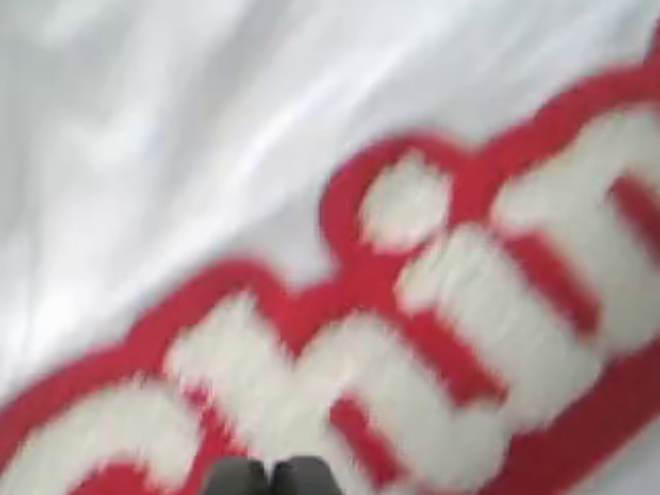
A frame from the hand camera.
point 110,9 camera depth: 24 cm
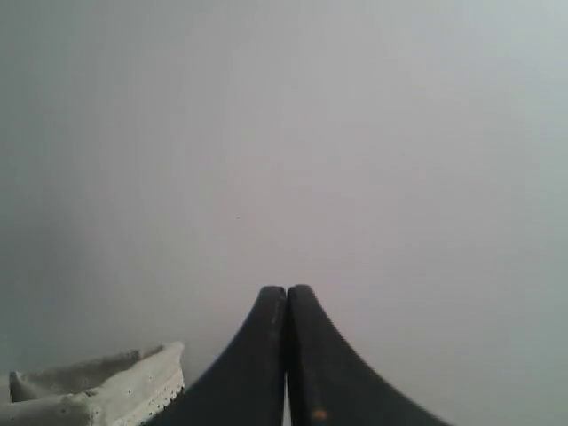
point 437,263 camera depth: 61 cm
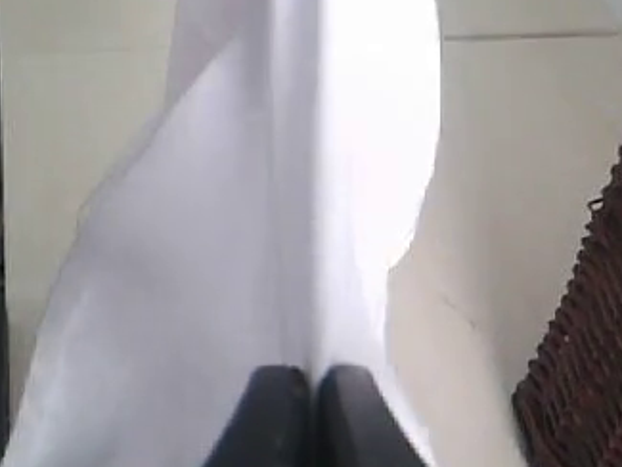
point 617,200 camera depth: 53 cm
